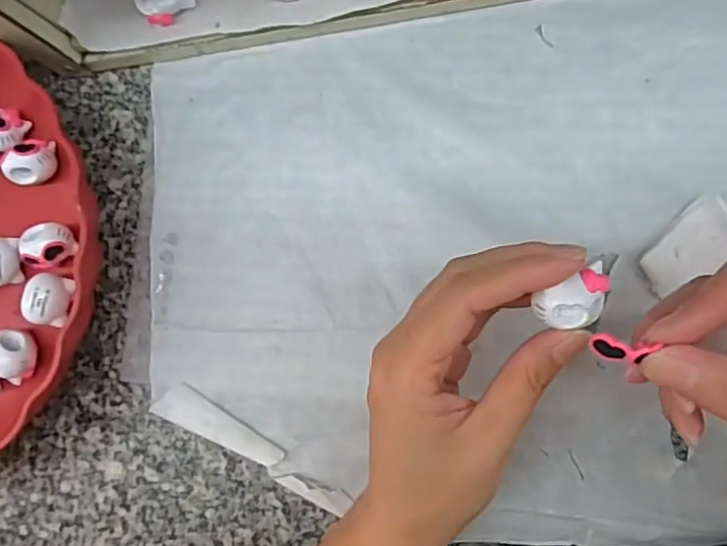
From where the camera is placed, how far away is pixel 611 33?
0.277 metres

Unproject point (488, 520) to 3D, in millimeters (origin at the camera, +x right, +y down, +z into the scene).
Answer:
(57, 113, 272)

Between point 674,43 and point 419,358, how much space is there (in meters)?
0.201

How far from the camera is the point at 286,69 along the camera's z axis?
0.308 m

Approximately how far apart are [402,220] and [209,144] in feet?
0.361

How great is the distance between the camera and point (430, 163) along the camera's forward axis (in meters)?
0.288

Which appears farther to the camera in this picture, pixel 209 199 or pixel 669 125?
pixel 209 199

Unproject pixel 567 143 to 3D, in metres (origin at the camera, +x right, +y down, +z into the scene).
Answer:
(0.096, -0.061, 0.276)

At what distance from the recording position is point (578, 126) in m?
0.275

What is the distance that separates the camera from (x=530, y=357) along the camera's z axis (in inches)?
7.97

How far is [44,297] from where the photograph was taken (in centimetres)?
30.5

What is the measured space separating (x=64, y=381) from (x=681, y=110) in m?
0.333

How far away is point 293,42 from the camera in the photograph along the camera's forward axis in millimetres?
309

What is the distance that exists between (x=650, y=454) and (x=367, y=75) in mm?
223

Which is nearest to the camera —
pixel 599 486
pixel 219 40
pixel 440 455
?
pixel 440 455

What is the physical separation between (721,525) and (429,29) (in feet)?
0.878

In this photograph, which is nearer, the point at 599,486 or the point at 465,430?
the point at 465,430

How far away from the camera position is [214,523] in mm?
301

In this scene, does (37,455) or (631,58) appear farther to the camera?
(37,455)

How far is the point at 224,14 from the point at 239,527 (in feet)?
0.834

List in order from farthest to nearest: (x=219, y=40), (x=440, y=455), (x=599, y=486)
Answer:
(x=219, y=40)
(x=599, y=486)
(x=440, y=455)

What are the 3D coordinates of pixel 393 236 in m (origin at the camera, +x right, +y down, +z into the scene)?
(0.015, -0.018, 0.288)

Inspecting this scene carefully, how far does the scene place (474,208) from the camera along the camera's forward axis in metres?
0.283
